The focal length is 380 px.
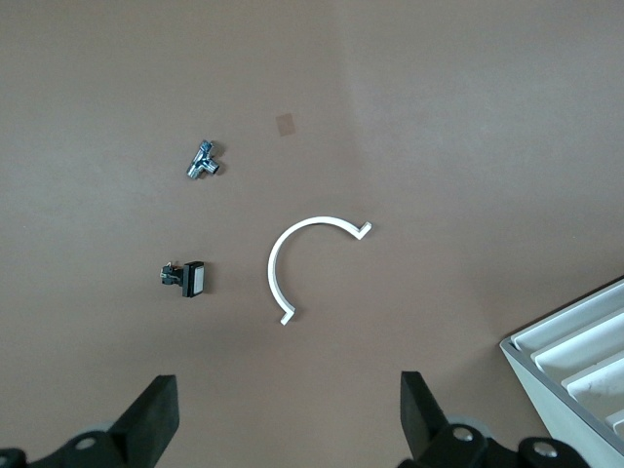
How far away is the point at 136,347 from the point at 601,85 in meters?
0.790

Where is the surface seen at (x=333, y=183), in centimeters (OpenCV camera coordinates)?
(2.8, -8.0, 55.6)

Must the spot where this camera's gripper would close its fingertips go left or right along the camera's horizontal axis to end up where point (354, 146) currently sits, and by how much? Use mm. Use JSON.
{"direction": "right", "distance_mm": 67}

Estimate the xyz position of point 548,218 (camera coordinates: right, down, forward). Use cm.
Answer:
(34.1, -2.8, 54.8)

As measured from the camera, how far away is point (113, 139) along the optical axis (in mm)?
563

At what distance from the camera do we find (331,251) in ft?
1.862

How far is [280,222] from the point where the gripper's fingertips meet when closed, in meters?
0.413

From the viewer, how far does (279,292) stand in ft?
1.853

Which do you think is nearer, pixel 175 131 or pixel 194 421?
pixel 175 131

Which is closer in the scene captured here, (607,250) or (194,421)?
(607,250)

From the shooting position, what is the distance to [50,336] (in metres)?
0.603

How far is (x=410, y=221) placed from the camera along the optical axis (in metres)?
0.557

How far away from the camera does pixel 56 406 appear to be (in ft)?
2.024

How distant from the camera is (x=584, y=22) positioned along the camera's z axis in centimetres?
51.6

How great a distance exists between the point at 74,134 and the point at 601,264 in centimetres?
80.8

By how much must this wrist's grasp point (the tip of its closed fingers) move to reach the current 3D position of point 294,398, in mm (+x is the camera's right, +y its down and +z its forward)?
(-22, 191, 433)

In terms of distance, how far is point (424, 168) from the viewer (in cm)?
54.8

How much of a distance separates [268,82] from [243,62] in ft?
0.151

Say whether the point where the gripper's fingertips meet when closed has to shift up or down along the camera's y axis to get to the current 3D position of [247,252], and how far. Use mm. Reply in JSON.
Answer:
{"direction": "up", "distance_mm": 41}

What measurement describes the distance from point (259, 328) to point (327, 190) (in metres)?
0.235

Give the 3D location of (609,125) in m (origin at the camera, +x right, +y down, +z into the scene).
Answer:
(0.416, -0.160, 0.529)

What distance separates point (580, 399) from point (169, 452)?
1.959 ft

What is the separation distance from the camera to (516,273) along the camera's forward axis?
559mm

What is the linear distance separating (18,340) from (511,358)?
766mm

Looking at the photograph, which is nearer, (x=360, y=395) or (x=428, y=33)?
(x=428, y=33)
